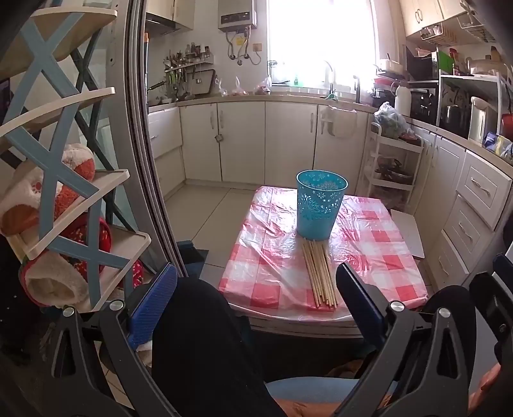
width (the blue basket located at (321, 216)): 10.8 cm
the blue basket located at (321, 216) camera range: 46.4 cm
